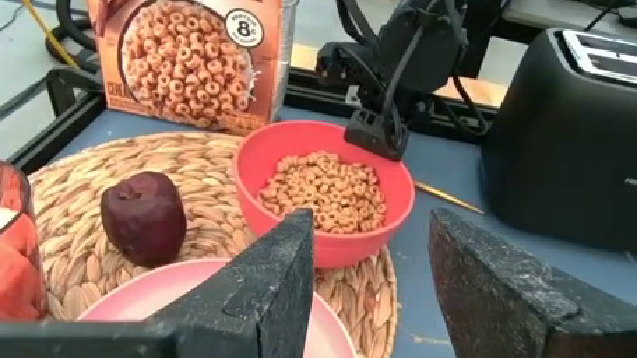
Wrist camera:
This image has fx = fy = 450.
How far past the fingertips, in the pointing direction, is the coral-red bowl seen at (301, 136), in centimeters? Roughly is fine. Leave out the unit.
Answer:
31
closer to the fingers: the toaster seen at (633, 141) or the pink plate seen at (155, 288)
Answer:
pink plate
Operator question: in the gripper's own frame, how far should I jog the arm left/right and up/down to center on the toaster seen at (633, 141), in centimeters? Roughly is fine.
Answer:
right: 23, down: 6
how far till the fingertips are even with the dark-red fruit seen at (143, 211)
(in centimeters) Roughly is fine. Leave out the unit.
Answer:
19
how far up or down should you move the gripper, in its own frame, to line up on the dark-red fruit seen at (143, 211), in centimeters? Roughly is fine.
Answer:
down: 10
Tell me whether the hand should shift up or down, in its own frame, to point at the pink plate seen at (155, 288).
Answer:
down
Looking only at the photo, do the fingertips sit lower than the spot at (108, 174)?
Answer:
yes
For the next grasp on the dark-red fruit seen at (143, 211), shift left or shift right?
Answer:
left
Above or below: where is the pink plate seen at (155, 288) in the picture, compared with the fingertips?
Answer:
below
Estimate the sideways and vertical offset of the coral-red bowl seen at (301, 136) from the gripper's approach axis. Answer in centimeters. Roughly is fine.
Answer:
left: 5, down: 8
